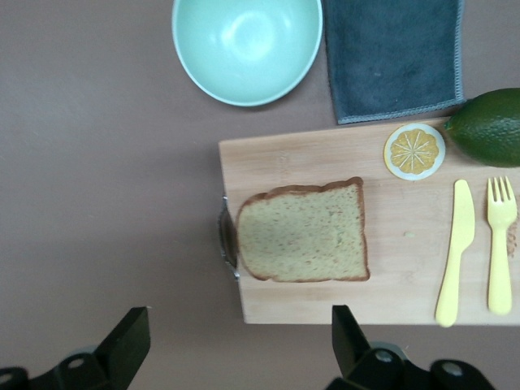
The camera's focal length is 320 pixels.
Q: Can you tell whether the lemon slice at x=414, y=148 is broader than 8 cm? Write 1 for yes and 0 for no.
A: 0
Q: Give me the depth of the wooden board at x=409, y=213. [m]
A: about 0.337 m
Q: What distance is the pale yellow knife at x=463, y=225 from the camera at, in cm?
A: about 32.9 cm
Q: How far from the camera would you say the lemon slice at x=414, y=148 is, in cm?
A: about 31.5 cm
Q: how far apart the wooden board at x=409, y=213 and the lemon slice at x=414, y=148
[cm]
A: about 7.0 cm
